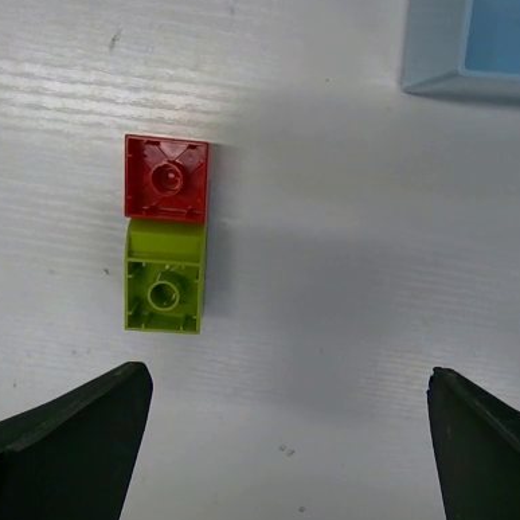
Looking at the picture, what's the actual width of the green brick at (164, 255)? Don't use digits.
Three centimetres

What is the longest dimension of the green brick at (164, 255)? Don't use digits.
Five centimetres

